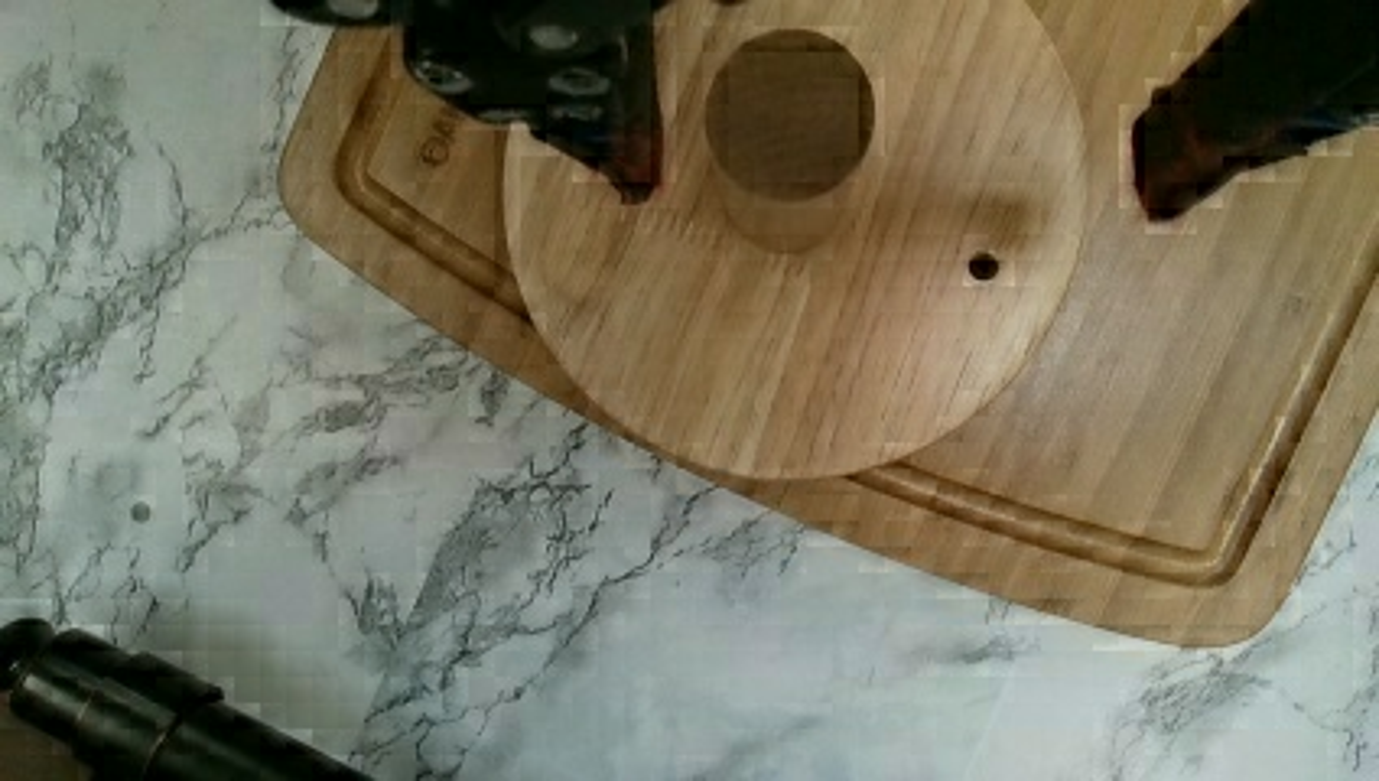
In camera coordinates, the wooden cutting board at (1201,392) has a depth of 26.2 cm.
